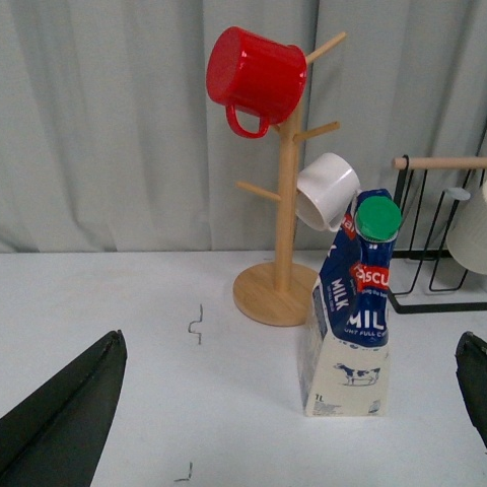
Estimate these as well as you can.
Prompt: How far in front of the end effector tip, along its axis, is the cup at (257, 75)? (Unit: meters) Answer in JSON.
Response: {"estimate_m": 0.287}

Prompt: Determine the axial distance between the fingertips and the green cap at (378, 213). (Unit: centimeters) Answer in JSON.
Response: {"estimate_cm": 17.3}

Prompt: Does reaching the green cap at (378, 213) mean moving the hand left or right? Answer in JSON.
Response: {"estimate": "right"}

